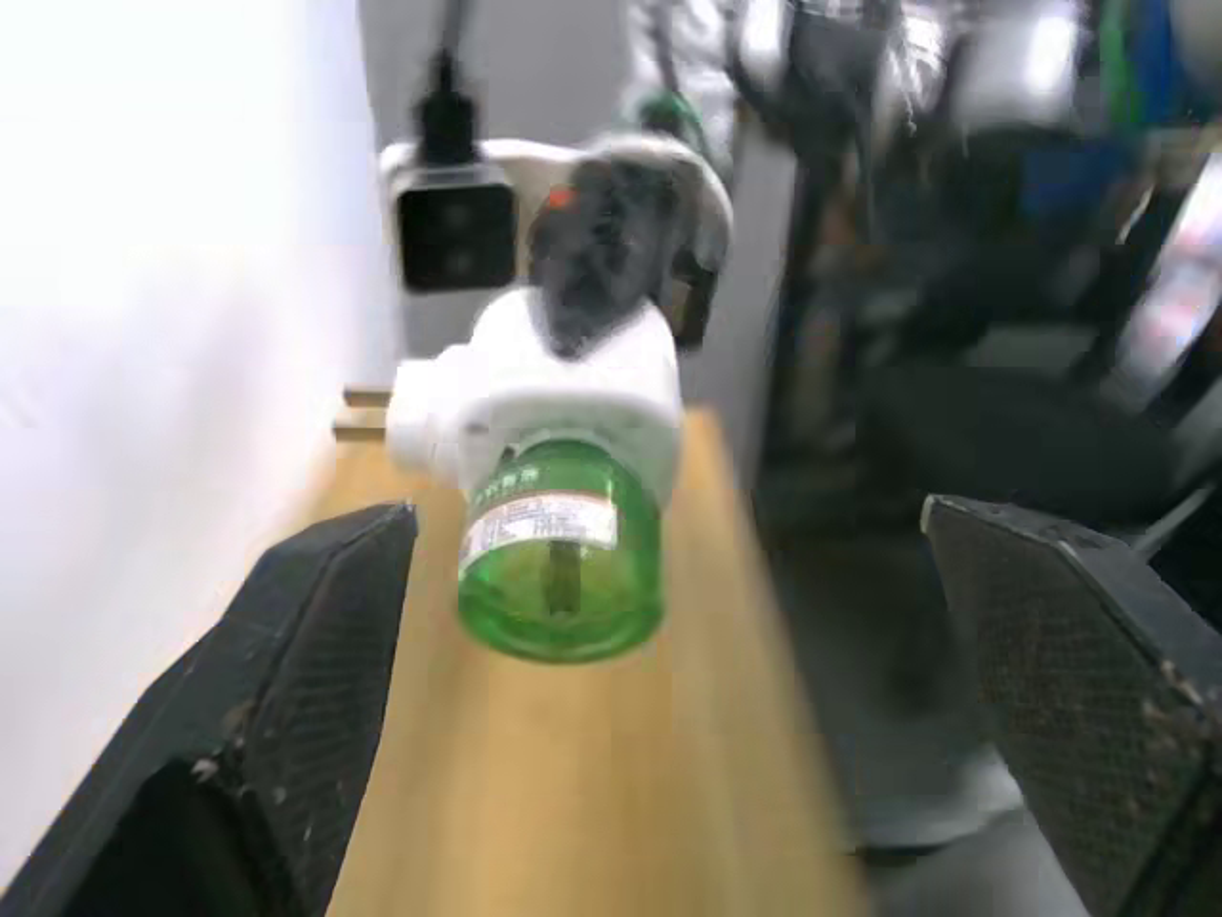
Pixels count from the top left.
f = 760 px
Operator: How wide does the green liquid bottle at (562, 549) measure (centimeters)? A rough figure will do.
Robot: 4
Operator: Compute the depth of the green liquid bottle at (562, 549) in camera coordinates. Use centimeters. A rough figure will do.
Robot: 15
